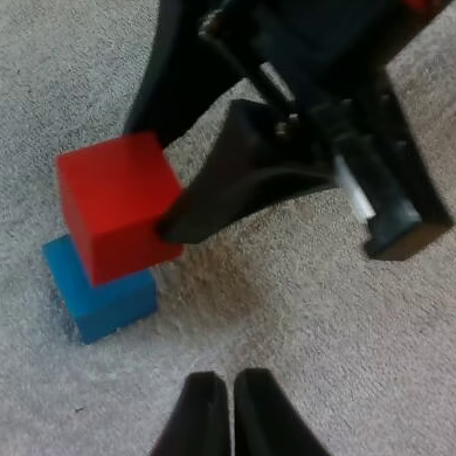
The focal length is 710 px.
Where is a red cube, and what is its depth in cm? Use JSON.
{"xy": [116, 208], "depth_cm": 25.3}
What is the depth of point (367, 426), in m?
0.33
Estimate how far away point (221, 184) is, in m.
0.22
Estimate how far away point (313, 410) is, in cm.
33.1
